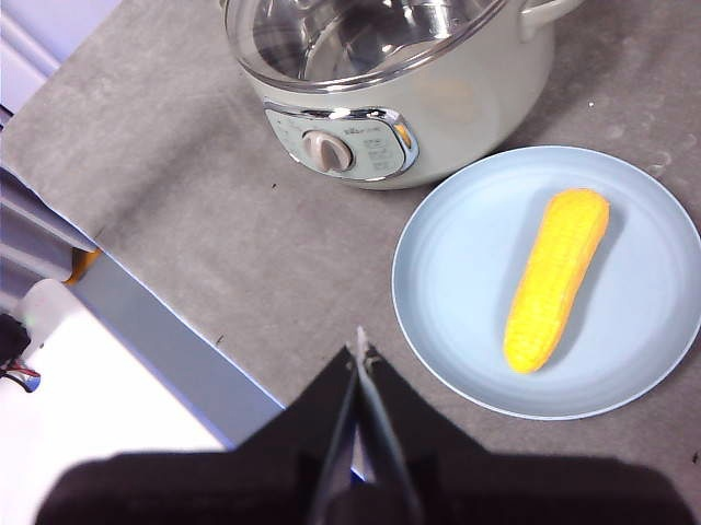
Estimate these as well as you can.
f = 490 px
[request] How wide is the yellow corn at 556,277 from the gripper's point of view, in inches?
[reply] 1.4 inches
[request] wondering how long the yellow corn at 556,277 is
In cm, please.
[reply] 13.1 centimetres
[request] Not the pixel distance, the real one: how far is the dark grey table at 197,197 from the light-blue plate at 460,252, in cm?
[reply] 28.0 centimetres
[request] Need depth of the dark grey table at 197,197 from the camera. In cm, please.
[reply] 50.7 centimetres
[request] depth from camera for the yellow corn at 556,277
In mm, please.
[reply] 313 millimetres
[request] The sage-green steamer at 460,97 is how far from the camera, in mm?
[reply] 330 millimetres
